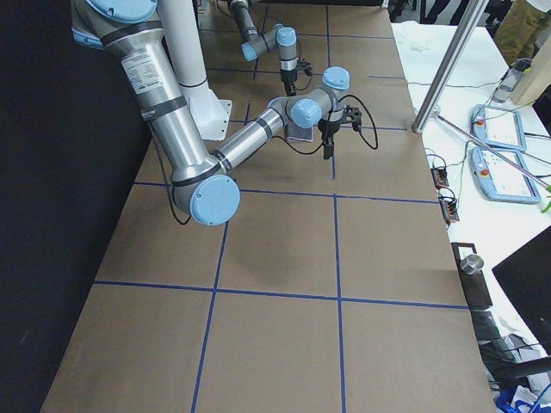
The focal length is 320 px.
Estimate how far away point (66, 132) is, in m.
0.965
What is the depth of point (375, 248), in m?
1.110
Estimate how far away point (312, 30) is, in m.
1.963
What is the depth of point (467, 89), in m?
1.795
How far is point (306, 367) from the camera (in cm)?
89.4
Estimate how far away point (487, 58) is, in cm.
198.0
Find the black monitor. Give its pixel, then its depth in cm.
(525, 274), 88.1 cm
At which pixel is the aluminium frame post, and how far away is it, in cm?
(453, 56), 113.0 cm
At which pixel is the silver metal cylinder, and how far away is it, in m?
(472, 264), 1.085 m
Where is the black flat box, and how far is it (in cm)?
(474, 287), 106.5 cm
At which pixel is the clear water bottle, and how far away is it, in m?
(504, 94), 1.622 m
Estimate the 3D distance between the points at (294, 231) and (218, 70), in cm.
105.4
